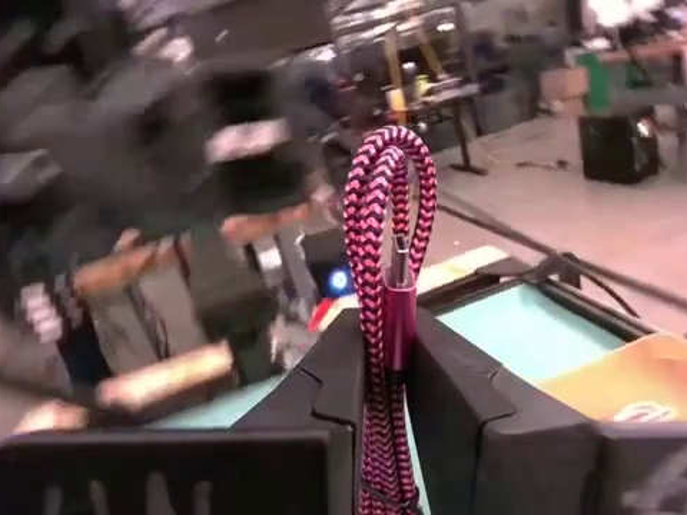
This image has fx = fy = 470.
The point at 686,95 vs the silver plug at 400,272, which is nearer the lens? silver plug at 400,272
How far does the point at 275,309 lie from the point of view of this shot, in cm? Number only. 54.2
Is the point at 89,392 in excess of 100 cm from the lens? no
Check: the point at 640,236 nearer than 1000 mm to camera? no
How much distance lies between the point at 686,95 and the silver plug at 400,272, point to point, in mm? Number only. 3592
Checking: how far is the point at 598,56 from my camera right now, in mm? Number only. 3249
